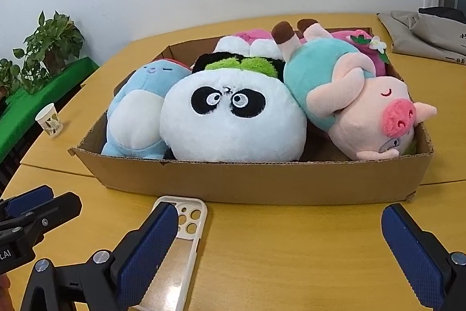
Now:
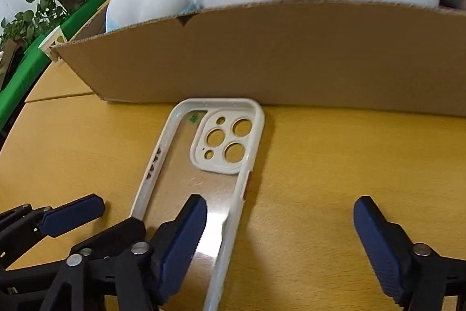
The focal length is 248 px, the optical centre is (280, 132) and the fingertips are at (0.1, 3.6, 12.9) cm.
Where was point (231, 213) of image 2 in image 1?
[189, 259]
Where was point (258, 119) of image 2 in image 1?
[203, 210]
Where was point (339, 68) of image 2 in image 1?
[241, 187]
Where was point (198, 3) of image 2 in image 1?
[169, 146]
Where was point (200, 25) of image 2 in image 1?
[171, 166]
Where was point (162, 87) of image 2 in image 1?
[147, 186]
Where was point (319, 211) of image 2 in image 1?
[241, 260]
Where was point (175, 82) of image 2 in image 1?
[155, 186]
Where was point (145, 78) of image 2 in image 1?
[138, 182]
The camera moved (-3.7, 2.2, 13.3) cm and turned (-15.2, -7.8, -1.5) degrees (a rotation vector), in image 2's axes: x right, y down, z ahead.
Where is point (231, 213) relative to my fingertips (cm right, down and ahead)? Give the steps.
Same point in image 1: (189, 259)
Lens distortion: too large to triangulate
Depth by eye ≈ 12.7 cm
Right of the camera ≈ -2.6 cm
Down from the camera ≈ 4.4 cm
Offset = (right, down, depth) − fingertips = (-2.6, 4.4, 12.7) − (0.1, 3.6, 12.9) = (-2.7, 0.8, -0.2) cm
Would the fingertips close on that exact spot? maybe
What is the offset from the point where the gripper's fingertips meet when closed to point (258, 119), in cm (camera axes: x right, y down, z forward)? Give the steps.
Same point in image 1: (203, 210)
Lens distortion: too large to triangulate
Depth by eye ≈ 15.5 cm
Right of the camera = (x − centre x) × depth ÷ focal length = (258 − 280) × 15.5 ÷ 248 = -1.4 cm
Down from the camera = (y − centre y) × depth ÷ focal length = (119 − 132) × 15.5 ÷ 248 = -0.8 cm
Offset = (right, down, depth) − fingertips = (-1.4, -0.8, 15.5) − (0.1, 3.6, 12.9) = (-1.5, -4.4, 2.6) cm
Would the fingertips close on that exact spot? no
